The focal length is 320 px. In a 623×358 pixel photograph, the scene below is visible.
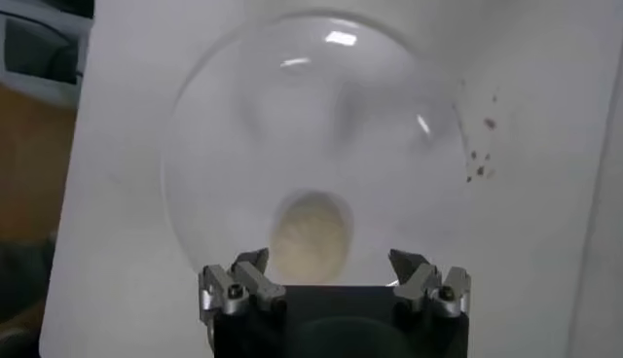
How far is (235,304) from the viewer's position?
141 mm

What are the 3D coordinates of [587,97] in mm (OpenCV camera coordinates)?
(319, -97, 370)

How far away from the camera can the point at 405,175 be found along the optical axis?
13.85 inches

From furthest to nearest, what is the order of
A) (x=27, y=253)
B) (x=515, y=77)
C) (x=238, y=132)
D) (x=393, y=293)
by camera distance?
(x=27, y=253), (x=515, y=77), (x=238, y=132), (x=393, y=293)

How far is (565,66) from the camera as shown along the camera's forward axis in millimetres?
367

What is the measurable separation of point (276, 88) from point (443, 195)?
21.2 cm

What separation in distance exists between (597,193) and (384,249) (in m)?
0.265

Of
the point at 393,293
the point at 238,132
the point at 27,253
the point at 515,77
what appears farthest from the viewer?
the point at 27,253

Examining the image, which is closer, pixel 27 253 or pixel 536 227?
pixel 536 227

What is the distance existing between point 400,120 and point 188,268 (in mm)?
278

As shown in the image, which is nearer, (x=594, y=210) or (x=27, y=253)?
(x=594, y=210)

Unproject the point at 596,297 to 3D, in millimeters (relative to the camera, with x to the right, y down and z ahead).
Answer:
(327, 136, 369)

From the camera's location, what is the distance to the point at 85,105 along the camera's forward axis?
323 millimetres

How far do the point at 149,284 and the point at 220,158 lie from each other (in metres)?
0.155

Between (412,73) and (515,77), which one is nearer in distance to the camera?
(412,73)

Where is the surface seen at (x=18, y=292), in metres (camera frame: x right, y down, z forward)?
(-0.868, 0.328, 0.928)

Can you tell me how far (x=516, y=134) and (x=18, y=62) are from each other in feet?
3.485

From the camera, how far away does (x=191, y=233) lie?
0.331 m

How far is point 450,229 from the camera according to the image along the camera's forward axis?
0.348 meters

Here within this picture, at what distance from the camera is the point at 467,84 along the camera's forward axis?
1.179 feet

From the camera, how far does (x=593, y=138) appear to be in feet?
1.224

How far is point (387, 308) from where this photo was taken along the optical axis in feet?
0.484

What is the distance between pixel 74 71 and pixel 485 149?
3.069ft
